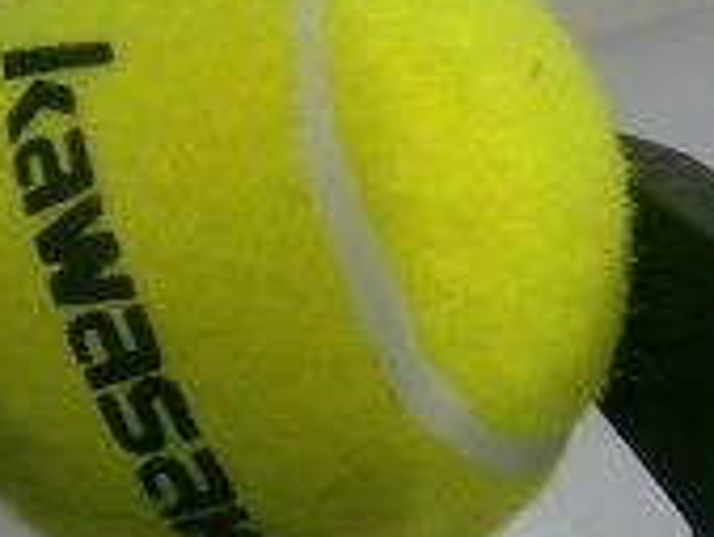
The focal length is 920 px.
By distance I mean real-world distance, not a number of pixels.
- direct distance pixel (175, 488)–pixel (441, 437): 2 cm.
- dist pixel (378, 340) to pixel (420, 103): 2 cm.
- pixel (175, 488) depth estimate: 7 cm.
- pixel (52, 298) camera depth: 7 cm.
- measured depth of pixel (441, 437): 7 cm.
- depth reading for pixel (82, 501): 8 cm.
- pixel (378, 340) distance from lens: 7 cm.
- measured distance pixel (52, 298) to pixel (82, 501): 2 cm.
